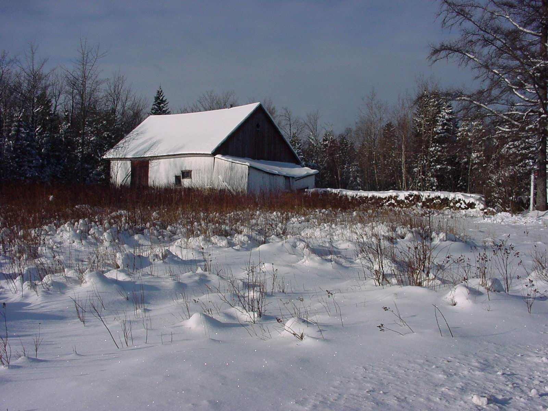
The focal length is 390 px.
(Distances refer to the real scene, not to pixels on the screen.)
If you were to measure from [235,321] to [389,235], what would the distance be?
510 centimetres

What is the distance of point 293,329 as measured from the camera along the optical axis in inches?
122

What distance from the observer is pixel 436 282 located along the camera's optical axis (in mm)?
4555

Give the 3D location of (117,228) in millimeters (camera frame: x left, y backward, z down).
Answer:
(3441, -8648, 516)

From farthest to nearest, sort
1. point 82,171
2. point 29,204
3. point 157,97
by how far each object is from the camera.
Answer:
point 157,97 → point 82,171 → point 29,204

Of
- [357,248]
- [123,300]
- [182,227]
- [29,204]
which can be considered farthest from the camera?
[29,204]

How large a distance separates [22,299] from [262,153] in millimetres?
24477

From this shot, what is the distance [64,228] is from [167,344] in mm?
6733

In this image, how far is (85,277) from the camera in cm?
471

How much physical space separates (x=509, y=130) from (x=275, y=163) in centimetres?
1568

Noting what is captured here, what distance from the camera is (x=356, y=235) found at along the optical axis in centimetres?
830

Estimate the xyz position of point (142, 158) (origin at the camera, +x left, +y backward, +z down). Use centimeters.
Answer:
(884, -2644, -315)

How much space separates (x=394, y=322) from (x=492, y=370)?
3.06ft

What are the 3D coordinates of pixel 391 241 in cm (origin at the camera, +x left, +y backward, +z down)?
(-218, -729, 67)

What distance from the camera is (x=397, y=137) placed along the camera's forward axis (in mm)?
36156

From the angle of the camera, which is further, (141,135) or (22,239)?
(141,135)

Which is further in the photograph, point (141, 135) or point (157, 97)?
point (157, 97)

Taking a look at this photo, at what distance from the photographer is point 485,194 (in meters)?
22.8

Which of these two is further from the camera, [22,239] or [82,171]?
[82,171]

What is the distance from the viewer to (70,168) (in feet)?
105

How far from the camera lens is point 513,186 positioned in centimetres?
1702

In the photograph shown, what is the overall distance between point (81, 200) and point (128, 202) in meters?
1.69

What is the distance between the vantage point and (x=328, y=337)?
2.91 meters
